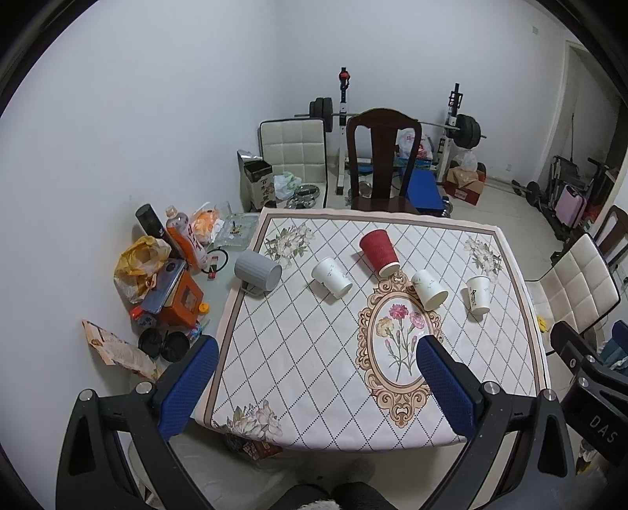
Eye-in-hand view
(1) Find any table. Give the pixel, then the depth in inches.
Solution: <298, 376>, 19.4 in
(2) Point to a dark wooden chair.
Solution: <382, 157>
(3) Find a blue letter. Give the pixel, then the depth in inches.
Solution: I can't spot any blue letter.
(4) From this vantage point, how far off is the white paper cup at <331, 276>?
Solution: 23.0 in
